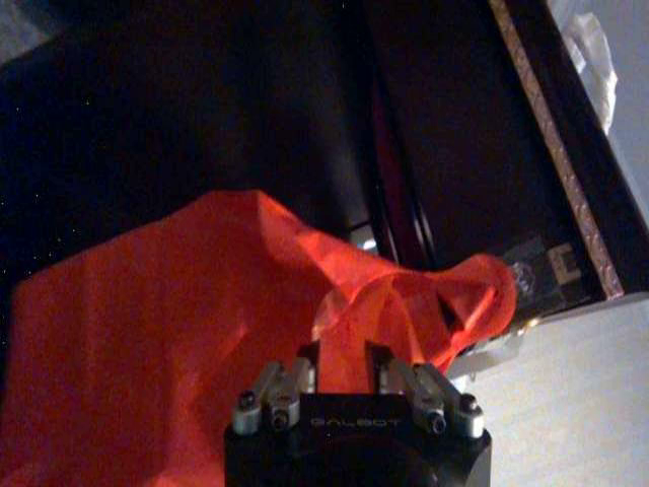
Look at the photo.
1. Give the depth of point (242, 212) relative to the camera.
32 centimeters
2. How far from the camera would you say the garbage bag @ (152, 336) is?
31 centimeters
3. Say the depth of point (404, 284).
30 centimeters
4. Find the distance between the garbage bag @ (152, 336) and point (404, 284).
24 centimeters
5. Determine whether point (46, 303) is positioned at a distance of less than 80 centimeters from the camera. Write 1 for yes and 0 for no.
1
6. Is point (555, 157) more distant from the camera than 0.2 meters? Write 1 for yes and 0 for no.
1
